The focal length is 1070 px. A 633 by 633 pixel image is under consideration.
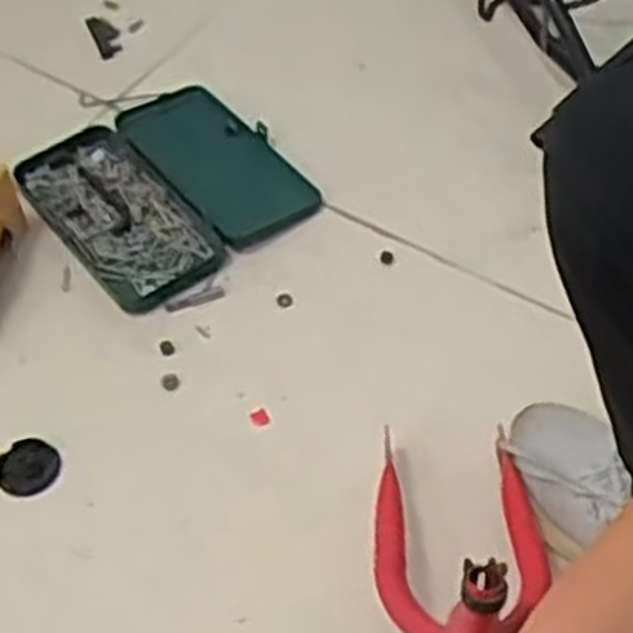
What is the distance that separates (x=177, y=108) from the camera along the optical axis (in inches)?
48.13

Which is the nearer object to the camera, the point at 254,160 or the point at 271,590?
the point at 271,590

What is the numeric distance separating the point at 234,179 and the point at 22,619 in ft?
1.65

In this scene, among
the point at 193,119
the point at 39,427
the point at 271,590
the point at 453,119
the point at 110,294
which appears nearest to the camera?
the point at 271,590

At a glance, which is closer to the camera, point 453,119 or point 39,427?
point 39,427

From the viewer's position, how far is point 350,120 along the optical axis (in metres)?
1.48

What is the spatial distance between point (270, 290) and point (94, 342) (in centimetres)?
17.6

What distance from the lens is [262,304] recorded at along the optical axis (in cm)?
105.5

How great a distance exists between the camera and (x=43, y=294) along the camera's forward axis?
1.07 meters

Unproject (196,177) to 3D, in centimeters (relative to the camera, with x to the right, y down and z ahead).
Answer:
(-12.6, -14.6, 115.1)

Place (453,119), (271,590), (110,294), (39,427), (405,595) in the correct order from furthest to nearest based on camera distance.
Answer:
(453,119) > (110,294) > (39,427) > (271,590) > (405,595)

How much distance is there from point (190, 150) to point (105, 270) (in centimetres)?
17.8

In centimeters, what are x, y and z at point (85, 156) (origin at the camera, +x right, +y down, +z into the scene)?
(-24.4, -16.9, 116.7)

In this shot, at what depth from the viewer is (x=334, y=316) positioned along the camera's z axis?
1.04 m

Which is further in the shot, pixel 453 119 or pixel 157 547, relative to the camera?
pixel 453 119

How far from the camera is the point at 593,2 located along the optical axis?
4.108 feet

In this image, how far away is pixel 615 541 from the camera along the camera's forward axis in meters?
0.35

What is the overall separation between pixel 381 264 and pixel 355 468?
0.761ft

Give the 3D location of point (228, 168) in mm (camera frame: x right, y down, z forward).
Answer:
(-93, -157, 1163)

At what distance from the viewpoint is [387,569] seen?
31.19 inches

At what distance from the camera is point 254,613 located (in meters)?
0.86

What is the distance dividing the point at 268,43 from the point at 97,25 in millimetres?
220

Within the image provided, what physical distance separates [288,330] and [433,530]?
25.6 centimetres
